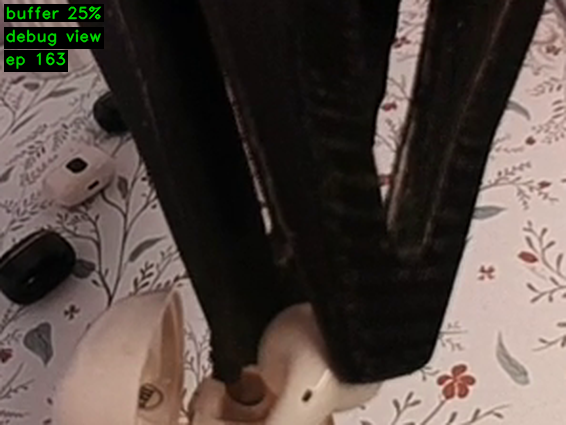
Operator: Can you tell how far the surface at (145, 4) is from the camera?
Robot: Approx. 0.079 m
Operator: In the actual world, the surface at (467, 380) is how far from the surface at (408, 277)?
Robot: Approx. 0.233 m
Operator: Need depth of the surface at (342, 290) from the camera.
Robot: Approx. 0.070 m
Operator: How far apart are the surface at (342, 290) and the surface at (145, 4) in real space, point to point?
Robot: Approx. 0.043 m
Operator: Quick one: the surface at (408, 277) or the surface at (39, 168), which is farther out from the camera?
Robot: The surface at (39, 168)
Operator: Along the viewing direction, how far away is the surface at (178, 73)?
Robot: Approx. 0.081 m
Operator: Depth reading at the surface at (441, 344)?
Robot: Approx. 0.305 m
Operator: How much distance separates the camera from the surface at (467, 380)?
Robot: Approx. 0.287 m
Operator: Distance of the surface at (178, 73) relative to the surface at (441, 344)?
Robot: Approx. 0.255 m
